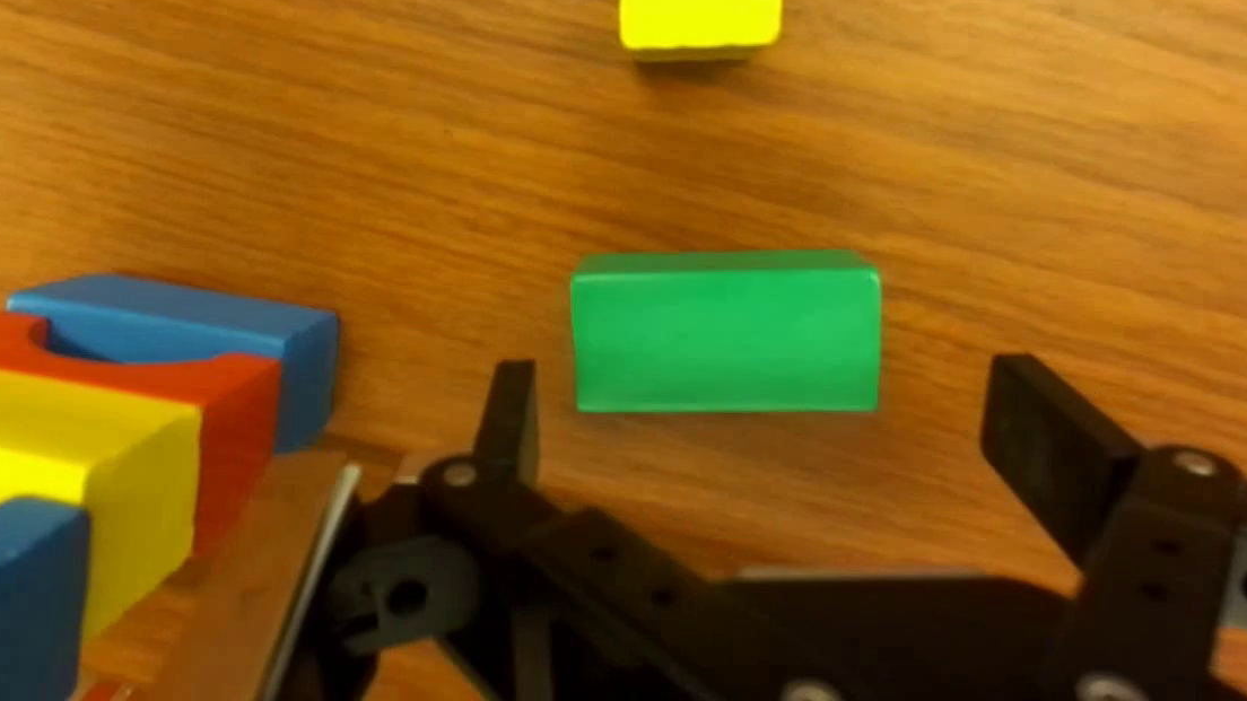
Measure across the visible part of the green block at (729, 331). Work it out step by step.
True span ≈ 6.0 cm
Edge pixels: (574, 333), (880, 330)
Span in pixels = √((880 - 574)² + (333 - 330)²) = 306 px
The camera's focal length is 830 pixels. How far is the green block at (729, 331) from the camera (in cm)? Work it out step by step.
Distance = focal length × true span / span in pixels = 830 × 6.0 / 306 = 16.3 cm
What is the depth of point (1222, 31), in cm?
17.5
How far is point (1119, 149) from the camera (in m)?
0.181
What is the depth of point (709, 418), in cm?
20.1
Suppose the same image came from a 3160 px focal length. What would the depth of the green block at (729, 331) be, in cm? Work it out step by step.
Distance = focal length × true span / span in pixels = 3160 × 6.0 / 306 = 62.0 cm
